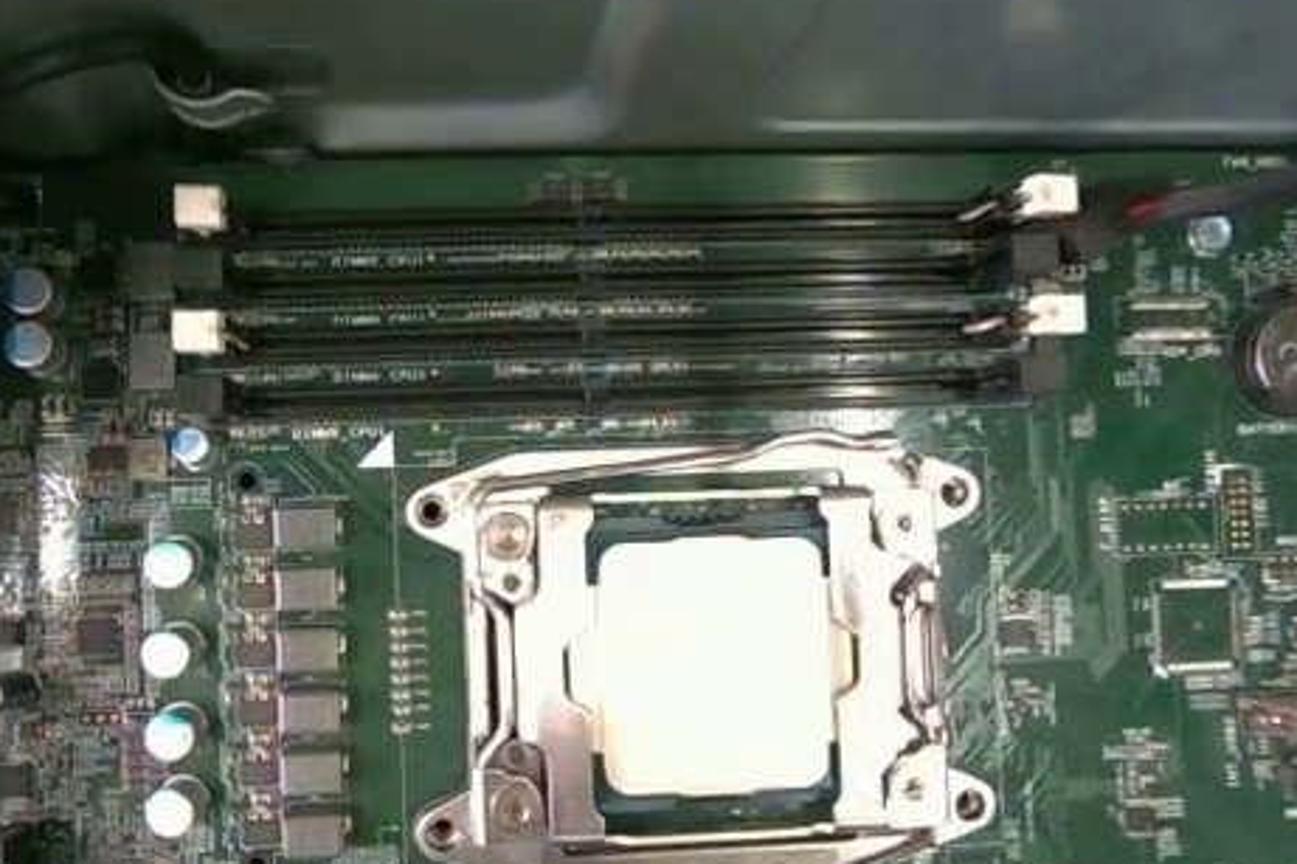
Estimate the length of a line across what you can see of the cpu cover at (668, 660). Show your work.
Actual size ~ 8.2 cm
Endpoints: (469, 669), (941, 648)
Apparent size = sqrt((941 - 469)**2 + (669 - 648)**2) = 472 px
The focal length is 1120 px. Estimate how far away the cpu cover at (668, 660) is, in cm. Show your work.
Depth = focal length * actual size / apparent size = 1120 * 8.2 / 472 = 19.5 cm
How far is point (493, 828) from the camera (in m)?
0.188
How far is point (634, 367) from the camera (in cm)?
19.7
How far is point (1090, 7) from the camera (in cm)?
15.2
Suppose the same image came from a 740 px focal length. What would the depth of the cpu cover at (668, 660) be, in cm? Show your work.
Depth = focal length * actual size / apparent size = 740 * 8.2 / 472 = 12.9 cm
